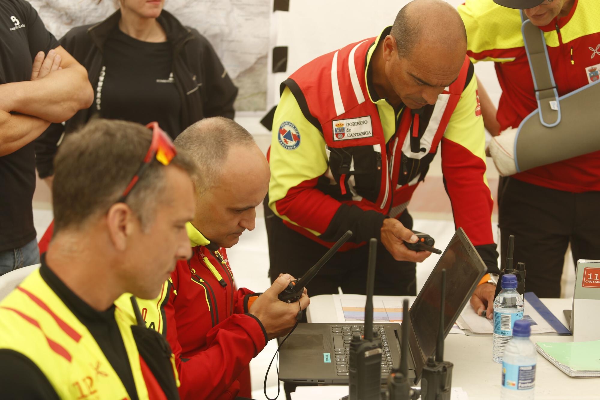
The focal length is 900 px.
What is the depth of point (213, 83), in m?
2.923
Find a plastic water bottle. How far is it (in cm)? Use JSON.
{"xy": [505, 314], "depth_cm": 182.8}
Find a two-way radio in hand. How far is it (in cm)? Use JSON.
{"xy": [310, 273], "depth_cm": 181.8}
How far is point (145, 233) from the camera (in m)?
1.397
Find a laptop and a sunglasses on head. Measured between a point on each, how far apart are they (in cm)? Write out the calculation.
Laptop: at (334, 339), depth ≈ 189.0 cm
Sunglasses on head: at (153, 153), depth ≈ 139.4 cm
Offset across the image ≈ 47.2 cm
Depth offset = 189.0 − 139.4 = 49.6 cm
Straight-line distance = √(offset across the image² + depth offset²) = √(47.2² + 49.6²) = 68.5 cm
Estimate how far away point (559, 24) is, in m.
2.254
